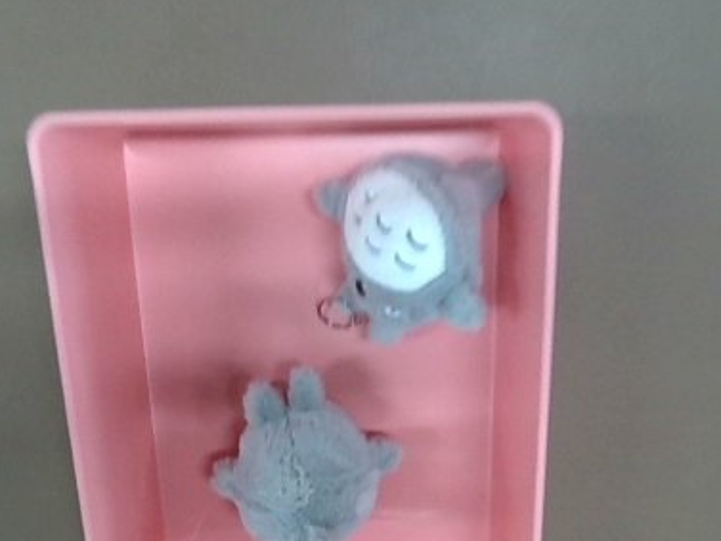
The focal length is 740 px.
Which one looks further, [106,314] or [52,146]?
[106,314]

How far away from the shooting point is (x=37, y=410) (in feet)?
1.54

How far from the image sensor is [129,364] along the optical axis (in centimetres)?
43.6

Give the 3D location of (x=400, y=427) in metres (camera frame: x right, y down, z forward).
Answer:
(0.026, 0.101, 0.469)

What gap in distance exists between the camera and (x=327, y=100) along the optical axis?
1.408 feet

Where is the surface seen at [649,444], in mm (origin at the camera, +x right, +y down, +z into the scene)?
(187, 113, 468)

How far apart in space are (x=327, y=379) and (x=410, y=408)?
0.06 m

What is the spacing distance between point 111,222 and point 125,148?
4.7 cm

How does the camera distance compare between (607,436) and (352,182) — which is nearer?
(352,182)

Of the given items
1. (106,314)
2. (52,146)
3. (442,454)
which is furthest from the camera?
(442,454)

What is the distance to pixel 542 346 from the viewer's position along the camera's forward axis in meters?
0.37

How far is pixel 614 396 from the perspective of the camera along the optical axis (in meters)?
0.46

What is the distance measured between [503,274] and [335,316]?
0.344 ft

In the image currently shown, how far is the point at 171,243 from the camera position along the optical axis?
44.7 centimetres

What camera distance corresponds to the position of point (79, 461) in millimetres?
373

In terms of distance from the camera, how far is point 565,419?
0.47m

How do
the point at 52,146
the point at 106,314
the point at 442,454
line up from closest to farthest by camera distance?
the point at 52,146 < the point at 106,314 < the point at 442,454

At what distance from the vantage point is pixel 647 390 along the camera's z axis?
461 millimetres

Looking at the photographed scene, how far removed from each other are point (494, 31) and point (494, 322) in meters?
0.17

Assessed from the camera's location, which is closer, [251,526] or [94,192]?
[94,192]

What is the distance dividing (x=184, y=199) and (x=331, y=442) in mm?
166

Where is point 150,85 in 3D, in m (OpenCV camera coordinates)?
(-0.119, -0.104, 0.429)

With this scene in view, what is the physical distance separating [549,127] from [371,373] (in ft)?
0.64
